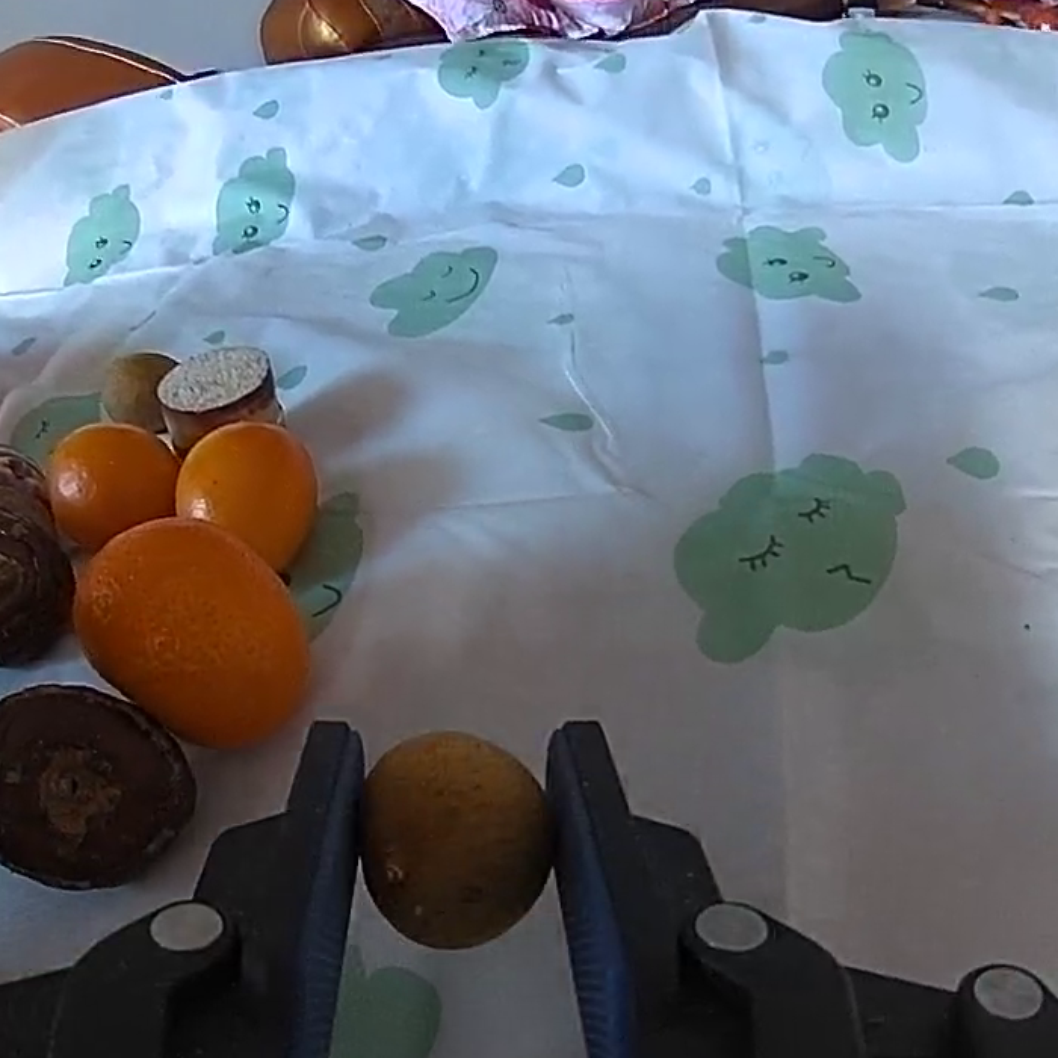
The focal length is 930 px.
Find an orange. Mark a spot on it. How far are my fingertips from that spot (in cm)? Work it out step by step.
Where the fingertips would meet: at (454, 766), depth: about 12.9 cm
Orange: at (179, 612), depth: about 16.2 cm
Ahead = object depth - fingertip depth = 16.2 - 12.9 = 3.3 cm
Right of the fingertips: about -4.9 cm
Down from the fingertips: about -1.8 cm
Total distance = sqrt(ahead^2 + right^2 + down^2) = sqrt(3.3^2 + (-4.9)^2 + (-1.8)^2) = 6.2 cm
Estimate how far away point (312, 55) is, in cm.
243.4
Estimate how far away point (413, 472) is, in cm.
24.2
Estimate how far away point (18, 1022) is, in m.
0.062
